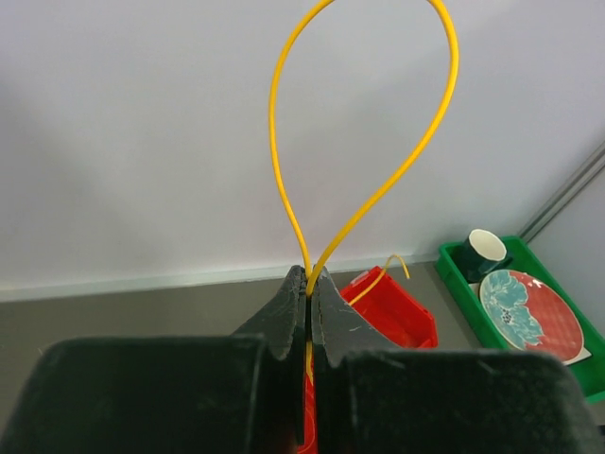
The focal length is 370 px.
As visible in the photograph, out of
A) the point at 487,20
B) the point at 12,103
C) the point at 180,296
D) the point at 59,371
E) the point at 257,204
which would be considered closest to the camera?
the point at 59,371

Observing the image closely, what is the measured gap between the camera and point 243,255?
72.3 cm

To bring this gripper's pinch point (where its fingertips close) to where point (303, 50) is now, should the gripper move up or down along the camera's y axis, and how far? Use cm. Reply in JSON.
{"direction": "up", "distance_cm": 23.7}

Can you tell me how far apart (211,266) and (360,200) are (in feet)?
1.032

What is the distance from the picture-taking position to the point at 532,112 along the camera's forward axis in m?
0.633

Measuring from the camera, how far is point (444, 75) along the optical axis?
1.743 ft

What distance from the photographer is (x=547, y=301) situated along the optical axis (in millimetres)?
801

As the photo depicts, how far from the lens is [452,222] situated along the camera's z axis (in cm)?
83.1

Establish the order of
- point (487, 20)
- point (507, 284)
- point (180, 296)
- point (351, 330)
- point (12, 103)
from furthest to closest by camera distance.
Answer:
point (507, 284)
point (180, 296)
point (487, 20)
point (12, 103)
point (351, 330)

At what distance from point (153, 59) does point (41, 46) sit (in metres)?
0.107

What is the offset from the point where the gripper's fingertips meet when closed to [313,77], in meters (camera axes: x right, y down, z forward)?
(0.007, -0.216, 0.331)

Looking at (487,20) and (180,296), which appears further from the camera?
(180,296)

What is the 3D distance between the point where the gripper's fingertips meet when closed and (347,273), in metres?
0.661

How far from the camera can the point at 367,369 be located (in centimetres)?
3.2

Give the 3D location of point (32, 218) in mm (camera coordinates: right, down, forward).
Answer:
(-399, -14, 530)

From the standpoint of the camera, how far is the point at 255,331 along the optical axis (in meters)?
0.082

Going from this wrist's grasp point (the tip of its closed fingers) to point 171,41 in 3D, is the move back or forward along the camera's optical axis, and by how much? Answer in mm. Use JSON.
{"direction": "forward", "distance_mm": 256}

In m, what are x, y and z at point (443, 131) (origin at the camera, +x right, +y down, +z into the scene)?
(0.228, -0.160, 0.615)

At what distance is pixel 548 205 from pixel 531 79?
405mm

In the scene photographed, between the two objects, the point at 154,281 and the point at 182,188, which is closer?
the point at 182,188

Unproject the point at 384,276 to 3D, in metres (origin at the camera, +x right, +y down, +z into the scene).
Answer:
(0.147, 0.093, 0.705)

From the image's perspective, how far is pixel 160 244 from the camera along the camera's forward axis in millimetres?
640

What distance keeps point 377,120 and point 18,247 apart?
58.5cm

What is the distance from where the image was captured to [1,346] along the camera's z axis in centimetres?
56.0

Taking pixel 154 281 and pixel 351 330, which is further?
pixel 154 281

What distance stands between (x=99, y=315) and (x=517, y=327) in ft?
2.600

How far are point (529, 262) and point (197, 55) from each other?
0.846m
